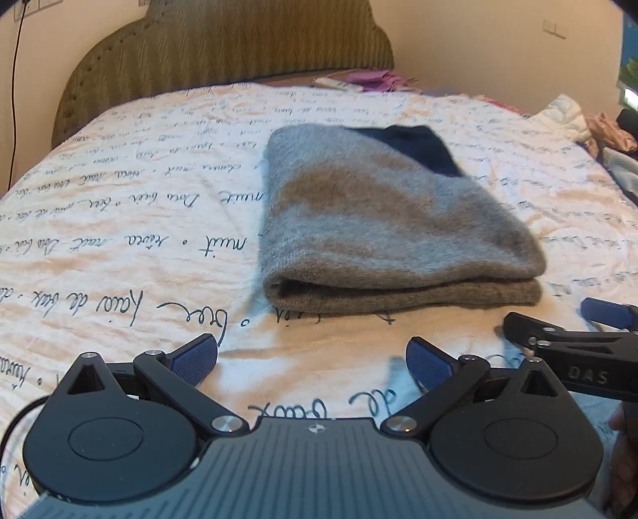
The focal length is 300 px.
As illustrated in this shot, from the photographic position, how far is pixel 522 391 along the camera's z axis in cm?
6.8

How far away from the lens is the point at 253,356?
0.507 feet

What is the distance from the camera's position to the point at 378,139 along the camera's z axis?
0.327m

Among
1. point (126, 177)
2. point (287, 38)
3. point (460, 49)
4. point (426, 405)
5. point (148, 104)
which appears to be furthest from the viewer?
point (460, 49)

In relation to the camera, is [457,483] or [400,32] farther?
[400,32]

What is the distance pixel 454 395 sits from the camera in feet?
0.232

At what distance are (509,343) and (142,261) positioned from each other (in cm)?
26.5

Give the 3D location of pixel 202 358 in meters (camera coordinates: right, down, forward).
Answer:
(-0.050, 0.040, 0.123)

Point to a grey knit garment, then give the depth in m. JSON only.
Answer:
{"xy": [382, 224], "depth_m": 0.216}

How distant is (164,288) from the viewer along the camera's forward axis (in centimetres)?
18.1

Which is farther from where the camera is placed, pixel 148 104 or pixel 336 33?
pixel 336 33

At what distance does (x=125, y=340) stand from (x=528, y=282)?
10.98 inches

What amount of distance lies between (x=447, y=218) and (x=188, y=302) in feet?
0.653

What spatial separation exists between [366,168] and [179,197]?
0.178 metres

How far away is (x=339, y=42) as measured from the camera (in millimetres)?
1293

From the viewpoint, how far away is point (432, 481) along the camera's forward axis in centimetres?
4.2

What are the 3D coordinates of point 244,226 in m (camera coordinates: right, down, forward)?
(-0.056, -0.034, 0.233)

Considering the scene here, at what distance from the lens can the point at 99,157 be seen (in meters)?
0.354
